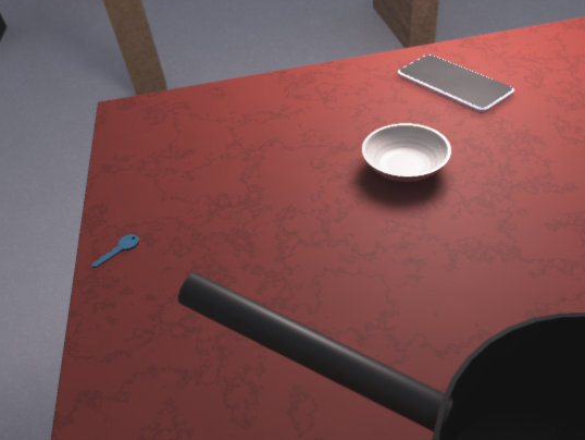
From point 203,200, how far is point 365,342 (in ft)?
0.857

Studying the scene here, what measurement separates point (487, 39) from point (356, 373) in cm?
70.1

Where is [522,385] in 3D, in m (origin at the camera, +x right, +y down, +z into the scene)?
(0.165, 0.118, 0.359)

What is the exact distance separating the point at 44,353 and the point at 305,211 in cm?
99.3

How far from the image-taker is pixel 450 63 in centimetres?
75.5

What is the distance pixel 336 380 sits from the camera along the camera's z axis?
293 mm

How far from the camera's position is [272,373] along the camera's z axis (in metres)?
0.430

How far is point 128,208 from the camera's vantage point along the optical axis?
1.974ft

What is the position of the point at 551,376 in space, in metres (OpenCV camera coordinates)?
(0.183, 0.110, 0.353)

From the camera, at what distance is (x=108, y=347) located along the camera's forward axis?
46.5 cm

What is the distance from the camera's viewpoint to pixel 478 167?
23.38 inches

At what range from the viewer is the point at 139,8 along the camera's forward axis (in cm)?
190.8

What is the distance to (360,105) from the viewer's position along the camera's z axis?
71.3 cm

